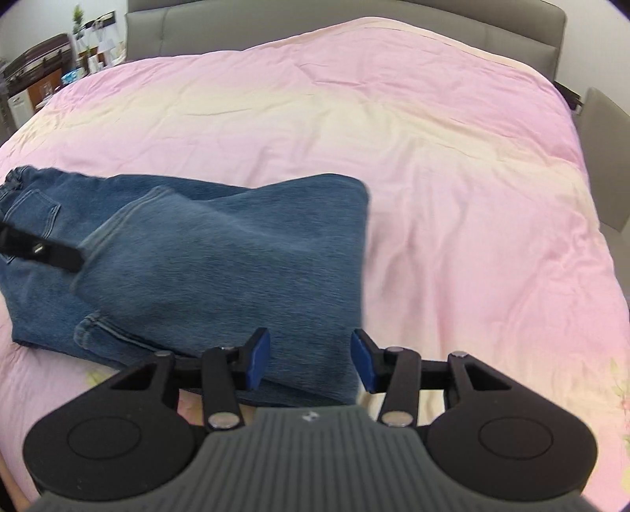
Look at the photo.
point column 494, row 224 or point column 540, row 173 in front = Point column 494, row 224.
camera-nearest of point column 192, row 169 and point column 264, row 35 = Point column 192, row 169.
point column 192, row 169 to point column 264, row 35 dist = 0.832 meters.
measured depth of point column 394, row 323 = 0.276 meters.
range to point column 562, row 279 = 0.292 meters.
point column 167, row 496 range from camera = 0.034 meters.
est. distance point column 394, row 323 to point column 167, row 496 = 0.264 meters.
